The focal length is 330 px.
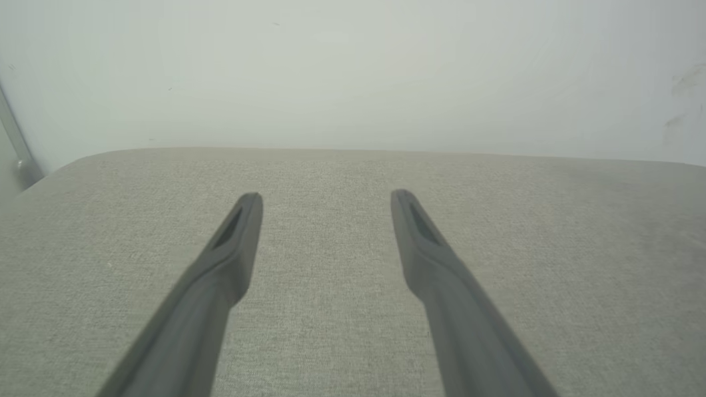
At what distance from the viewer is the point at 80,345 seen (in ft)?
0.696

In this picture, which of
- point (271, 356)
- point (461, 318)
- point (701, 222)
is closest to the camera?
point (461, 318)

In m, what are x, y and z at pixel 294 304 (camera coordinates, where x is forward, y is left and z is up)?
(0.248, 0.044, -0.079)

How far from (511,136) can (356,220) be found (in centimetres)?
51.3

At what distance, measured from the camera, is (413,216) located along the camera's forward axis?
0.092m

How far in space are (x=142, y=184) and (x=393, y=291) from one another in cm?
31.9

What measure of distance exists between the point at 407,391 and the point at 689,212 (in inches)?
16.63

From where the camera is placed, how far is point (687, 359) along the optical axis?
0.234 metres

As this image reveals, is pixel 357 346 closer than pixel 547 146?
Yes

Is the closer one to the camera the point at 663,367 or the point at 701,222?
the point at 663,367

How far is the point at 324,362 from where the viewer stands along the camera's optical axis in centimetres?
21.6

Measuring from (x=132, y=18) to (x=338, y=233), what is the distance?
1.807 ft

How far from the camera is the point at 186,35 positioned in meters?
0.549

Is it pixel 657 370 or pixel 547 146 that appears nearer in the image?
pixel 657 370

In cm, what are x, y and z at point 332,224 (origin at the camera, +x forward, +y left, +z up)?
(32.8, 2.1, -2.5)

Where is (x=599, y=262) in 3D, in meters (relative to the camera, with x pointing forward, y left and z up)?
(0.305, -0.226, -0.058)

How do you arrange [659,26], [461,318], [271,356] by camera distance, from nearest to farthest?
[461,318] < [271,356] < [659,26]

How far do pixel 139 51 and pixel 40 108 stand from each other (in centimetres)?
26.2

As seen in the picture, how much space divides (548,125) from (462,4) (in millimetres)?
319

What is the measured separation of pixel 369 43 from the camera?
57.5 cm

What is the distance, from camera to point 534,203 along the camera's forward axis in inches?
15.04

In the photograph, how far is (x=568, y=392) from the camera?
21.4 cm

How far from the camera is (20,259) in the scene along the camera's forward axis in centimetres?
27.2
